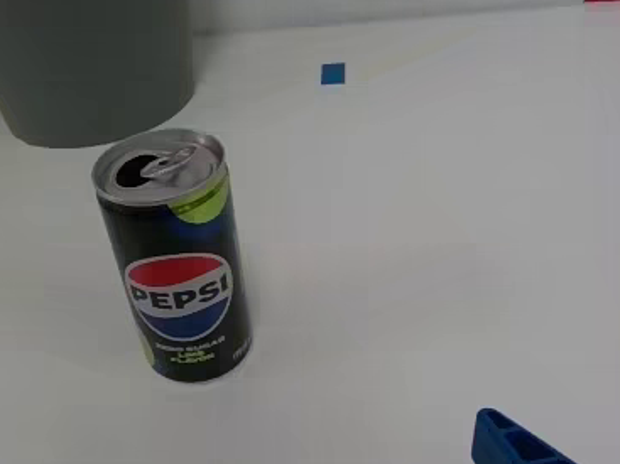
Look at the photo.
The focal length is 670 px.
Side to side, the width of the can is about 49 mm.
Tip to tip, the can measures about 113 mm.
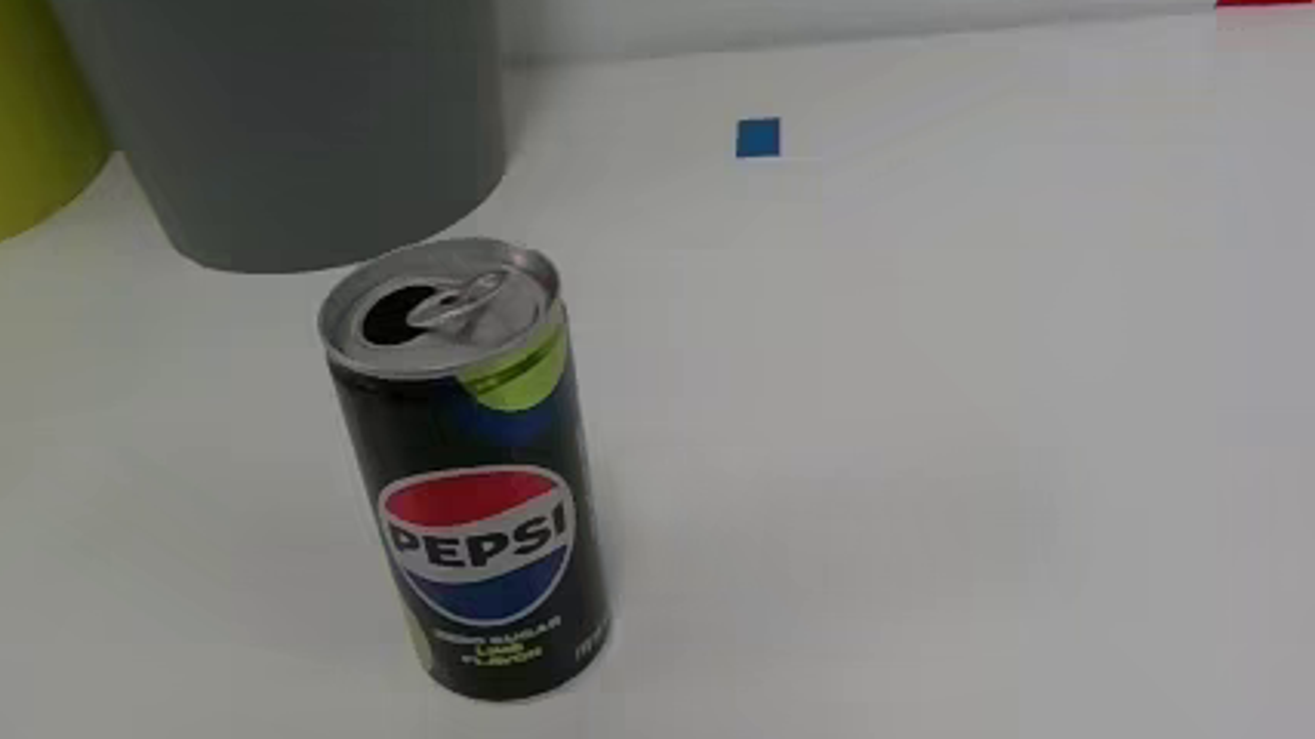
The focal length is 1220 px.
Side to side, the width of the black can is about 48 mm.
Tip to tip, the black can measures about 112 mm.
